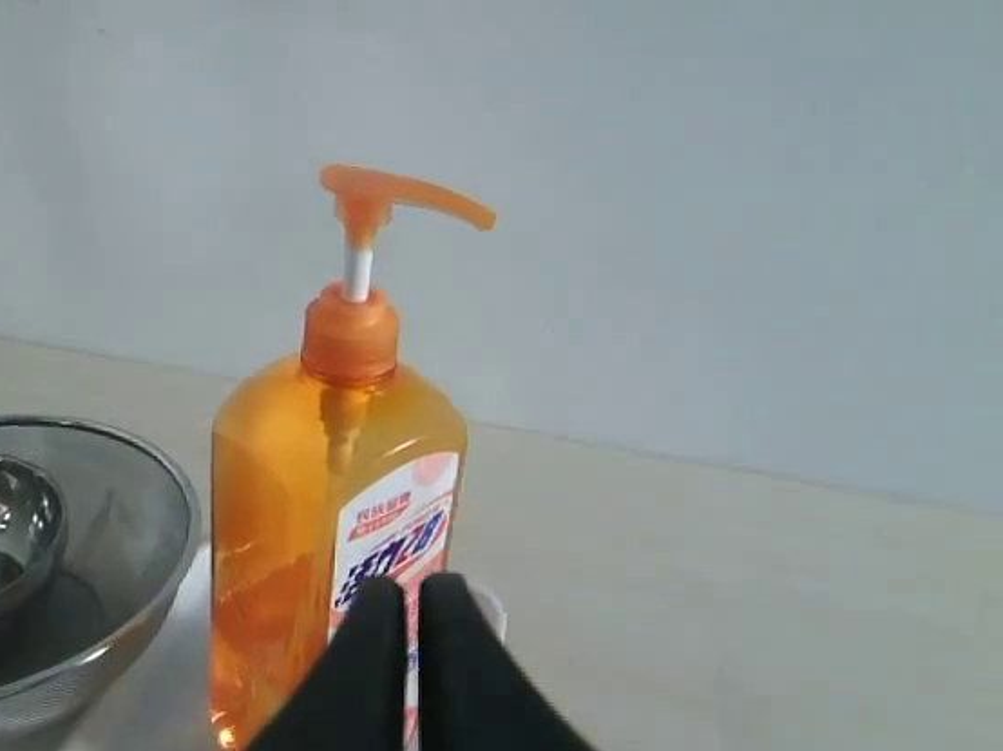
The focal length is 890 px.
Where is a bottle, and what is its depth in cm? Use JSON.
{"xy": [337, 451], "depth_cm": 31.8}
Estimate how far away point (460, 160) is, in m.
0.627
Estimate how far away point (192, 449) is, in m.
0.675
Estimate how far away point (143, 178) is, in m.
0.691
